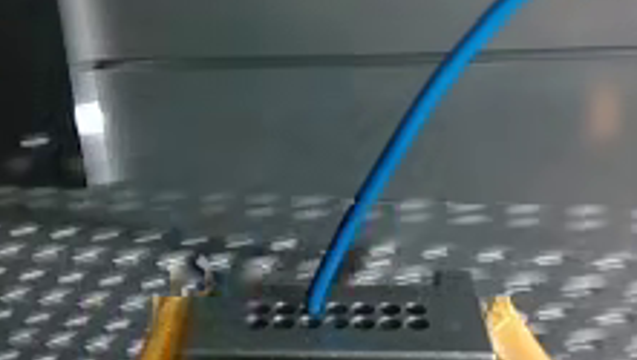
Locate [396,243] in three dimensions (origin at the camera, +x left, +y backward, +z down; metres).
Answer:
(-0.029, -0.319, 0.023)

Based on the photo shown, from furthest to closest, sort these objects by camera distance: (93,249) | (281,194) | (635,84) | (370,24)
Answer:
(93,249) > (281,194) > (370,24) > (635,84)

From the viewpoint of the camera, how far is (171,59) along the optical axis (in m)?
0.332

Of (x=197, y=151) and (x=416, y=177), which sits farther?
(x=197, y=151)

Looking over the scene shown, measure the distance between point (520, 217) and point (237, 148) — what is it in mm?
109

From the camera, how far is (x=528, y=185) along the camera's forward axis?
298 mm

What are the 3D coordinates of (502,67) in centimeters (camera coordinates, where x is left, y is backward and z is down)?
(-6.2, -29.2, -3.8)

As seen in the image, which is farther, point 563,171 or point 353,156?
point 353,156

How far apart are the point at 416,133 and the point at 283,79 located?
5.3 centimetres

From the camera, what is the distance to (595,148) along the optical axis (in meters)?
0.288

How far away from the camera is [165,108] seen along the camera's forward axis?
1.108 ft

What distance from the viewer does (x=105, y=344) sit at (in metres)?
0.373

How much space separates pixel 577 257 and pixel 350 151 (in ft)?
0.290

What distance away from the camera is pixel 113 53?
33.9 centimetres

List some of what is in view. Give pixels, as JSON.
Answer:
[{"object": "blue cable", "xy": [459, 67]}, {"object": "connector", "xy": [338, 332]}]

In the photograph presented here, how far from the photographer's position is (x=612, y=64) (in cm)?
28.1

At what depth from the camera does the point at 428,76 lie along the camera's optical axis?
0.301 metres
